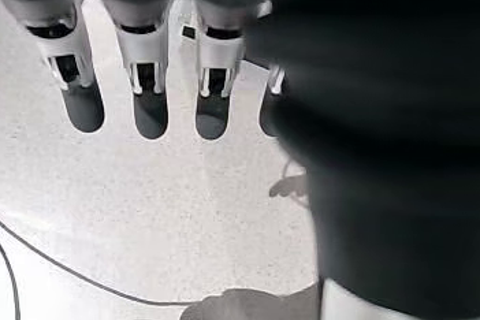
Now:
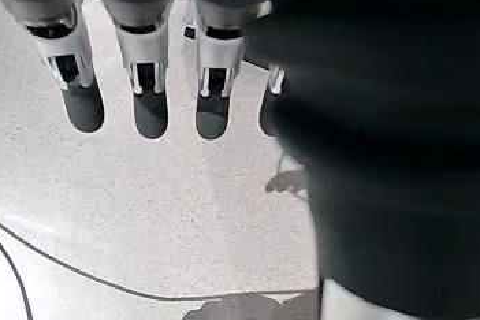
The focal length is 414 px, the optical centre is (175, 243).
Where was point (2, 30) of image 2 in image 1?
[2, 31]
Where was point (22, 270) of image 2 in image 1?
[16, 265]
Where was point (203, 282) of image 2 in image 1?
[202, 277]
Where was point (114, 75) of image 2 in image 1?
[113, 75]
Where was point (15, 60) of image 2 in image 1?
[16, 60]
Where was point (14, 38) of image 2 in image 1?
[14, 39]
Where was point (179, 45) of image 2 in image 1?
[178, 45]
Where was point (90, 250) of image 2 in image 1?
[90, 246]
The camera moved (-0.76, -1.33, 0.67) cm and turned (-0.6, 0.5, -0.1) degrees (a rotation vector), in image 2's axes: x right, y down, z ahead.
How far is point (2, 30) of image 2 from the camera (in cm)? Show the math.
In image 1: (2, 31)
Lens distortion: small
With the camera's turn undone = (2, 31) rotated by (0.6, -0.5, 0.1) degrees = (-3, 24)
Disparity in y = 24 - 30 = -6 px, too small to triangulate
Estimated depth ~ 63.4 cm
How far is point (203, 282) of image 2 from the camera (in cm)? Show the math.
In image 1: (202, 277)
Lens distortion: small
With the camera's turn undone = (202, 277) rotated by (0.6, -0.5, 0.1) degrees = (198, 273)
Disparity in y = 273 - 282 = -9 px, too small to triangulate
Estimated depth ~ 61.9 cm
